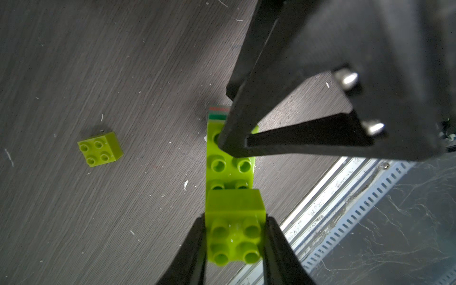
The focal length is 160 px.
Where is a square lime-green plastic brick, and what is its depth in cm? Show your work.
Location: (235, 215)
Endpoints: (206, 228), (264, 226)
Size in the image = √((264 - 206)² + (228 - 226)²) = 58 px
Actual size ≈ 2.9 cm
Depth = focal length × actual size / size in the image = 160 × 2.9 / 58 = 8.0 cm
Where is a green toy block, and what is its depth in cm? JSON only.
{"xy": [100, 149], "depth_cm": 18.9}
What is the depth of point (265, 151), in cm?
8.0
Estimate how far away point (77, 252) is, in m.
0.243
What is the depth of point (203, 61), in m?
0.196
